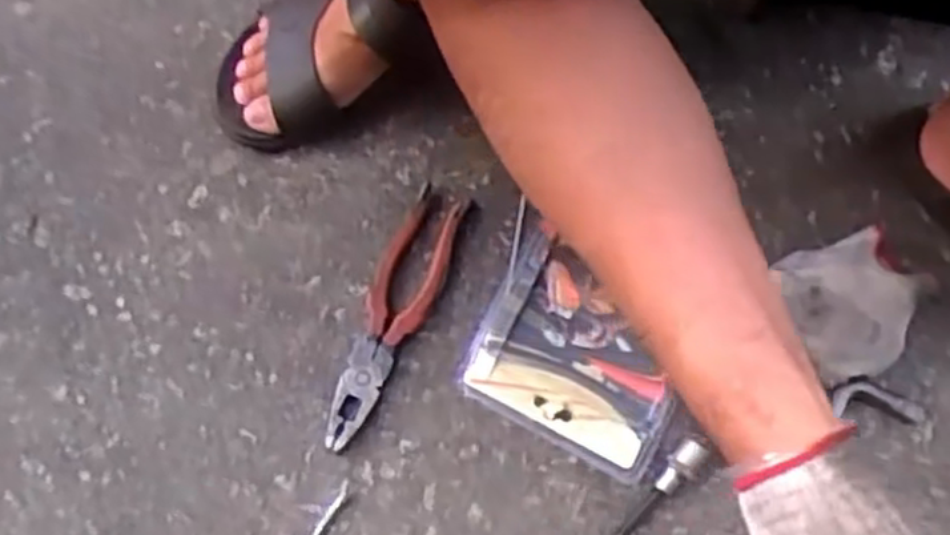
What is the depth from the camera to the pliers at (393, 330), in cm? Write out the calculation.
Edges: (457, 200), (331, 452)
Actual size parallel to the image plane ≈ 19.4 cm
Size in pixels = √((457 − 331)² + (452 − 200)²) = 282 px
Focal length ≈ 940 px
Depth = focal length × actual size ÷ size in pixels = 940 × 19.4 ÷ 282 = 64.7 cm
